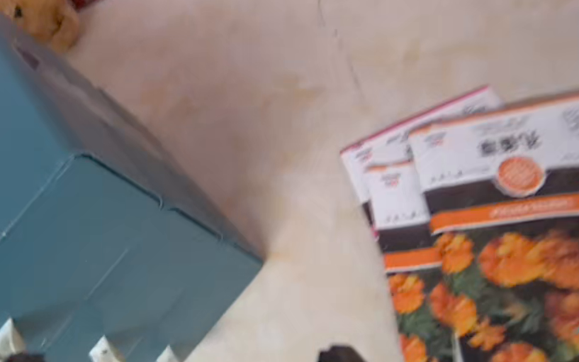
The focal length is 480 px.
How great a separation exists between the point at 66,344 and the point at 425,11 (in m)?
0.358

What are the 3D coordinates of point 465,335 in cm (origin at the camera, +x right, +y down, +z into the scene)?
(9.9, 8.4, 33.6)

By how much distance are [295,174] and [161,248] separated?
16.4 centimetres

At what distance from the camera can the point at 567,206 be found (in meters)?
0.346

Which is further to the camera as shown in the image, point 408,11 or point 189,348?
point 408,11

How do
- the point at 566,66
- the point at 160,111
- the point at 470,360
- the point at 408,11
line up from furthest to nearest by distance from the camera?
the point at 160,111, the point at 408,11, the point at 566,66, the point at 470,360

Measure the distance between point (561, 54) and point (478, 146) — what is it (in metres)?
0.082

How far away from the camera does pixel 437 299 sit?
0.346 metres

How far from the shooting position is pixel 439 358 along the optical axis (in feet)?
1.102

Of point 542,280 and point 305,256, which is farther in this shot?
point 305,256

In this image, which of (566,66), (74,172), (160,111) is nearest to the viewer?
(74,172)

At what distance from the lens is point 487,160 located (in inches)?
14.42

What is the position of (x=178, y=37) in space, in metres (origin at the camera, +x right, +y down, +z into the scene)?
(-0.124, -0.151, 0.510)

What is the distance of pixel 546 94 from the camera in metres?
0.372

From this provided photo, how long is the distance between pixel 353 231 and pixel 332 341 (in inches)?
2.90

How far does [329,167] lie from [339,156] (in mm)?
11

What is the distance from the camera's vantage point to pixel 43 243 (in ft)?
0.670

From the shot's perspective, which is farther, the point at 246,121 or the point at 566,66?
the point at 246,121

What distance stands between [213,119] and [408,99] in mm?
171

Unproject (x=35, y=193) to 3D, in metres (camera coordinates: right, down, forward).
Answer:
(-0.109, 0.006, 0.188)

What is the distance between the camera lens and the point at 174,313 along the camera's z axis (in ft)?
1.072

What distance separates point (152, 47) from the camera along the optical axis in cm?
52.0

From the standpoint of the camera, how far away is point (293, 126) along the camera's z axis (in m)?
0.424
